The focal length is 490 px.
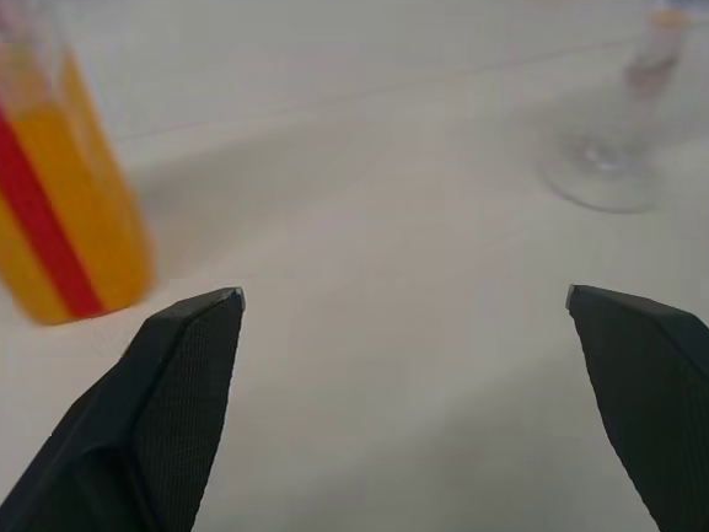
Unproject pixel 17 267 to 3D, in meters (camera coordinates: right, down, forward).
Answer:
(-0.113, 0.000, 0.163)

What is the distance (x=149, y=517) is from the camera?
0.063m

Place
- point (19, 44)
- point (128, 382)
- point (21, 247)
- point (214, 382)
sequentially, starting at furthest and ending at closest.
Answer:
point (21, 247), point (19, 44), point (214, 382), point (128, 382)

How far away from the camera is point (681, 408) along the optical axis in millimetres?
66

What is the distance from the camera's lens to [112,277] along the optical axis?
180 mm

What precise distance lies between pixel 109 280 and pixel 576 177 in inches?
8.95

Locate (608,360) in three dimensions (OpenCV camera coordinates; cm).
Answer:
(4.7, 1.7, 8.7)

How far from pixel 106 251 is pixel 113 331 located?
35 mm

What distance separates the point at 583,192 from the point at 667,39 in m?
0.076

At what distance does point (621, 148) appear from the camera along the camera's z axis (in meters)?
0.270

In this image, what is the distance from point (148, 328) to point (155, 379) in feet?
0.043

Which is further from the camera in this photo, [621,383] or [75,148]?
[75,148]

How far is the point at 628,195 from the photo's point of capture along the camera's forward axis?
242mm

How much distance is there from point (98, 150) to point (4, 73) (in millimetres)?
39

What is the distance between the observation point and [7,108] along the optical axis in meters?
0.131

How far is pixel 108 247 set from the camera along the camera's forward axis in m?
0.172

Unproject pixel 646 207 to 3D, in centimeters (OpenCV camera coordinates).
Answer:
(14.6, -3.0, 23.6)

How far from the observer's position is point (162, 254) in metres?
0.216

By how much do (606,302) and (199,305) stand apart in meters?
0.074

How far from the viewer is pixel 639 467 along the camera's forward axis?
7.7cm

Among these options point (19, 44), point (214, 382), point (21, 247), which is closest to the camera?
point (214, 382)

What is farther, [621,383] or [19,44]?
[19,44]

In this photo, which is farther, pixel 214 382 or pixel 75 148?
pixel 75 148
